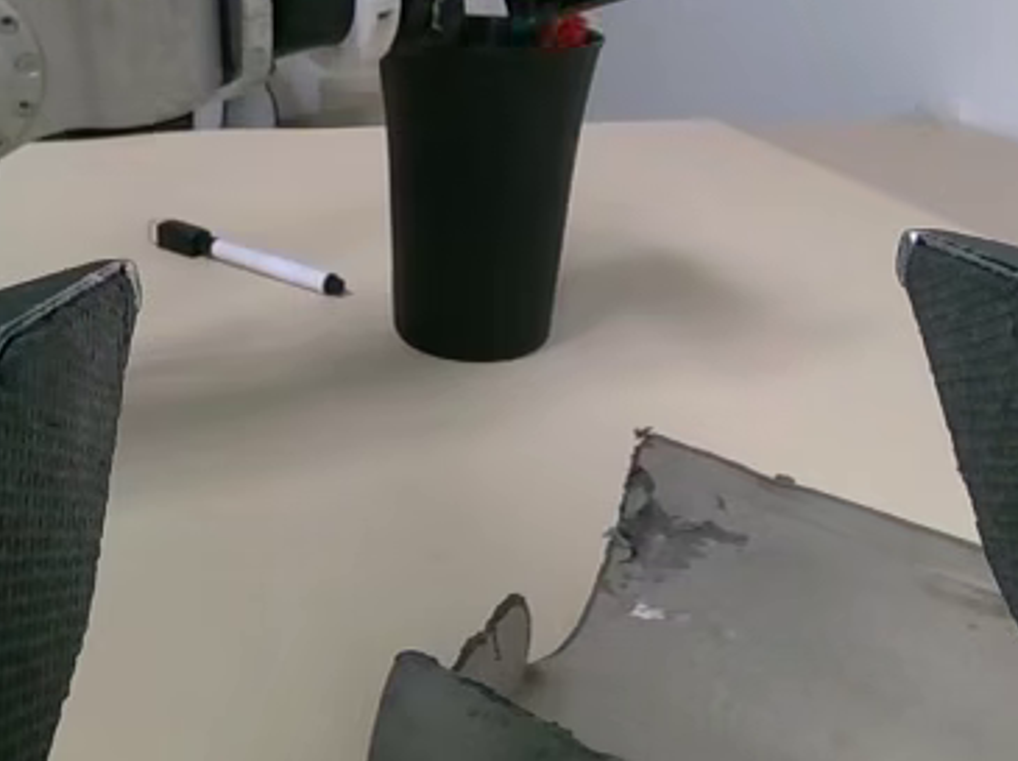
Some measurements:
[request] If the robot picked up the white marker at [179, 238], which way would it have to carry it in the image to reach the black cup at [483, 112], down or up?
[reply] up
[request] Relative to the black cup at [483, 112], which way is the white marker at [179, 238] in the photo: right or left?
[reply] left
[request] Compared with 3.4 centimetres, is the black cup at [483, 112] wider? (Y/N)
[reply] Y
